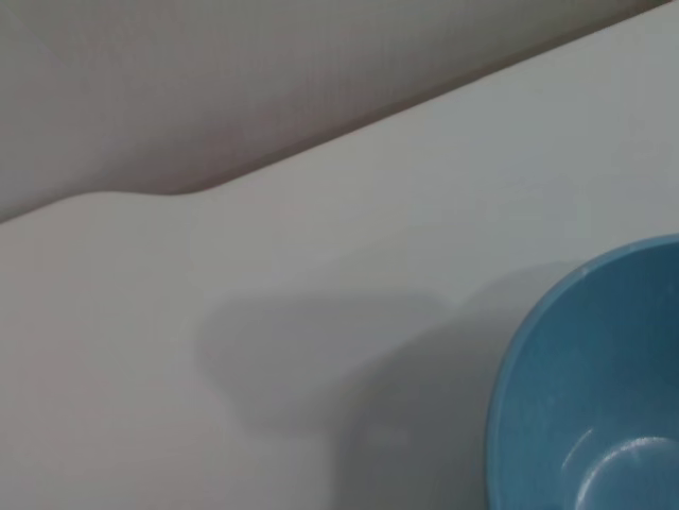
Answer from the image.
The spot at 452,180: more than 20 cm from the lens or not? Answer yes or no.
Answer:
Yes
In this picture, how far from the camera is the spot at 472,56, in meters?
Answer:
Around 0.36 m
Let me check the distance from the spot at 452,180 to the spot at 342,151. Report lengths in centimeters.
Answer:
Around 5 cm
